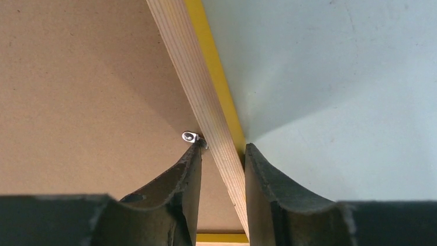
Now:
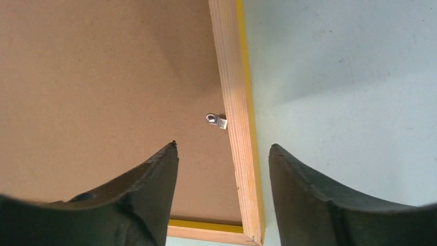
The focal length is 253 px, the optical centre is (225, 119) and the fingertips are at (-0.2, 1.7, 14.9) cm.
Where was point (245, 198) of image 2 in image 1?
[244, 213]
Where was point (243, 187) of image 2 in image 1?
[239, 204]
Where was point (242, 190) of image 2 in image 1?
[239, 206]
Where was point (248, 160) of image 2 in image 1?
[240, 179]
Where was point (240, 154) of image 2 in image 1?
[229, 173]
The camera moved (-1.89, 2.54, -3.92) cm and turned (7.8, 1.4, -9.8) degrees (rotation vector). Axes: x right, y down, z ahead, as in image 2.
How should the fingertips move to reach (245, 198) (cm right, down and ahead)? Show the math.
Same point in image 1: (244, 213)
Lens distortion: small
With the camera's turn undone = (244, 213) rotated by (-7.8, -1.4, 9.8) degrees = (218, 256)
Shift in y = 256 - 198 = 58 px
Pixels from centre = 256 - 119 = 137 px
Depth = (focal length * move down - pixels from centre * move ahead) / shift = (253 * 2.54 - 137 * (-3.92)) / 58 = (642.62 - (-537.04)) / 58 = 1179.66 / 58 = 20.3 cm
Right of the camera = (x - centre x) * depth / focal length = (245 - 225) * 20.3 / 253 = 1.6 cm
Down from the camera = (y - centre y) * depth / focal length = (198 - 119) * 20.3 / 253 = 6.3 cm
Offset = (right, down, depth) - fingertips = (1.6, 6.3, 20.3) - (-0.2, 1.7, 14.9) = (1.8, 4.6, 5.4) cm
Between the fingers? no
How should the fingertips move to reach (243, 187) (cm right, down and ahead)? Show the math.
Same point in image 1: (239, 204)
Lens distortion: small
With the camera's turn undone = (239, 204) rotated by (-7.8, -1.4, 9.8) degrees = (215, 245)
Shift in y = 245 - 187 = 58 px
Pixels from centre = 245 - 119 = 126 px
Depth = (focal length * move down - pixels from centre * move ahead) / shift = (253 * 2.54 - 126 * (-3.92)) / 58 = (642.62 - (-493.92)) / 58 = 1136.54 / 58 = 19.6 cm
Right of the camera = (x - centre x) * depth / focal length = (243 - 225) * 19.6 / 253 = 1.4 cm
Down from the camera = (y - centre y) * depth / focal length = (187 - 119) * 19.6 / 253 = 5.3 cm
Offset = (right, down, depth) - fingertips = (1.4, 5.3, 19.6) - (-0.2, 1.7, 14.9) = (1.6, 3.6, 4.7) cm
Between the fingers? no
